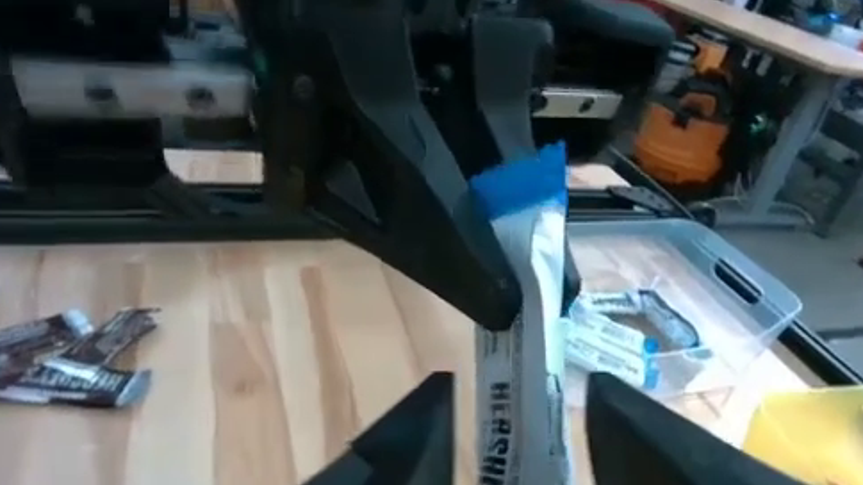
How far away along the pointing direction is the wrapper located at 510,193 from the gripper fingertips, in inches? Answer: 0.9 in
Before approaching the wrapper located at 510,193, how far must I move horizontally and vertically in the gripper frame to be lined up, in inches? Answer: Left: 0.2 in; up: 1.4 in
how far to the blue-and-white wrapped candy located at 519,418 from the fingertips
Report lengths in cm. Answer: 0.4 cm
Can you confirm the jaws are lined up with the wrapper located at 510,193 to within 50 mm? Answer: Yes
